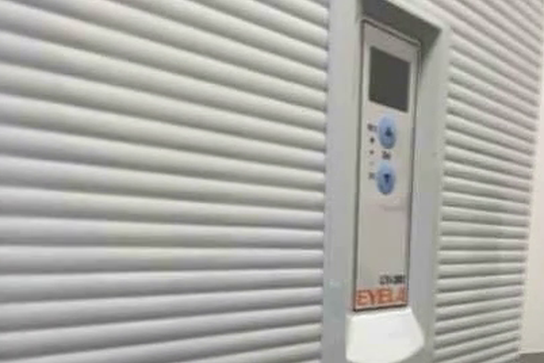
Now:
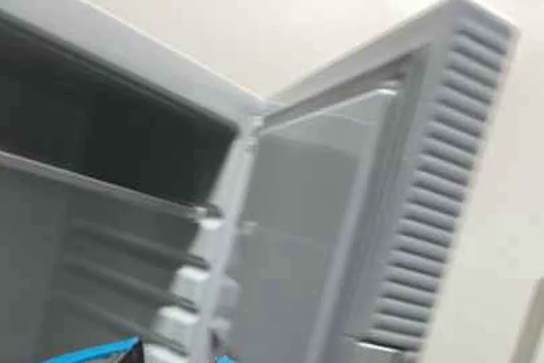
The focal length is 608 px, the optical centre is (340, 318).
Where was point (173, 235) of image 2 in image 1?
hidden
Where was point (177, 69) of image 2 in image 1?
out of view
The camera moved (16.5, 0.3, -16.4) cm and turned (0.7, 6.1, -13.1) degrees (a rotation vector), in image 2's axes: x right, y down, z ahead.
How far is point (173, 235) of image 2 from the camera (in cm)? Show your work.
In image 1: hidden, so can't triangulate
Depth by eye ≈ 68.1 cm
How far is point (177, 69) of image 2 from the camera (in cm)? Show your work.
In image 1: out of view, so can't triangulate
Depth by eye ≈ 49.5 cm
